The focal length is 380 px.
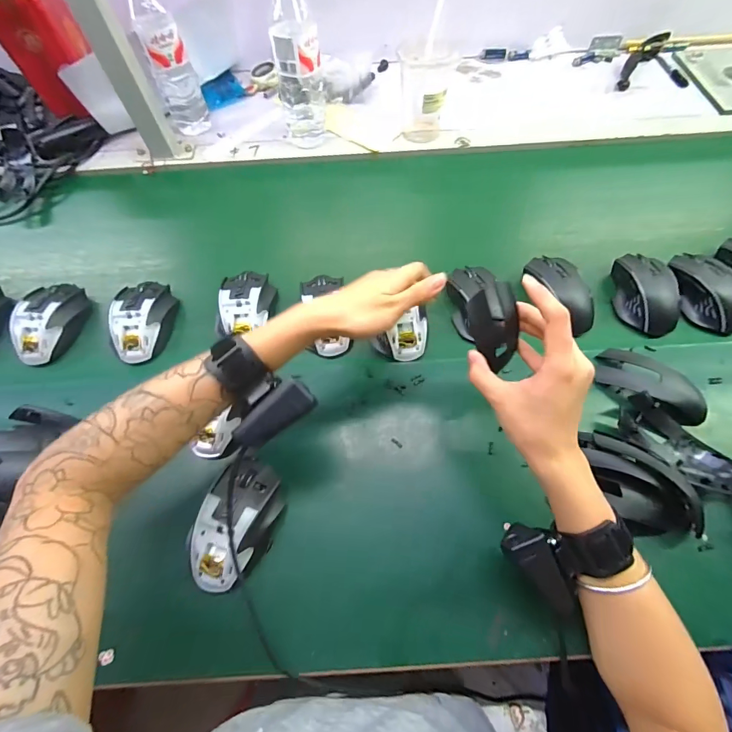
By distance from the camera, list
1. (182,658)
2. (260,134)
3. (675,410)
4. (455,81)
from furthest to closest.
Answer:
1. (455,81)
2. (260,134)
3. (675,410)
4. (182,658)

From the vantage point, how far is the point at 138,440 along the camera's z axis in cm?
27.7

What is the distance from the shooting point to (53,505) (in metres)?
0.251

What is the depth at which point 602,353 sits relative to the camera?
46.6cm

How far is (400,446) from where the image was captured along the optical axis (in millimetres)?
418

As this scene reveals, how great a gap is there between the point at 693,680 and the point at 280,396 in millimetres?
378

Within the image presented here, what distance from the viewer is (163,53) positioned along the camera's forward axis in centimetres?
56.6

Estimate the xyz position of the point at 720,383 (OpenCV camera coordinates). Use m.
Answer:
(0.411, 0.021, 0.443)

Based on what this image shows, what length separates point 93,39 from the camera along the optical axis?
49.4 centimetres

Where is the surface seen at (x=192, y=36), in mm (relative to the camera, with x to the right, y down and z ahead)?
(-310, -587, 682)

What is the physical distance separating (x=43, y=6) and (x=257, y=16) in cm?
34.1

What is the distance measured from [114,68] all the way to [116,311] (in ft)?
1.145

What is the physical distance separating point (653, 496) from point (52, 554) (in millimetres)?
479

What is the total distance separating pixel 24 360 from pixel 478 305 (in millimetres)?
536

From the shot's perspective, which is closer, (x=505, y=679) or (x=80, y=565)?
(x=80, y=565)

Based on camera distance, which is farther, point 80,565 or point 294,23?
point 294,23

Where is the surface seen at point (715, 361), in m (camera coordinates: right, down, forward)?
(0.416, -0.005, 0.456)

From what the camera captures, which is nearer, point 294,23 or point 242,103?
point 294,23

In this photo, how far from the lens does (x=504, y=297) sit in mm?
339

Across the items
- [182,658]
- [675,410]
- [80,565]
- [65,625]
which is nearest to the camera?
[65,625]

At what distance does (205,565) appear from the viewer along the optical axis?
1.149ft

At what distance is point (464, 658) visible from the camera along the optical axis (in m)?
0.334

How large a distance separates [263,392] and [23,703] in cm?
20.5
